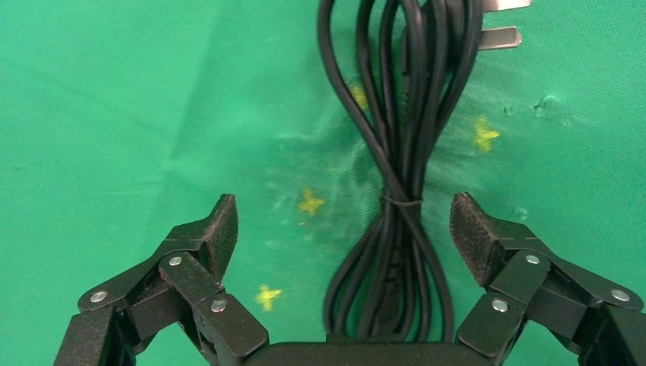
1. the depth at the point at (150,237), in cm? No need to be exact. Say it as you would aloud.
Thirty-one centimetres
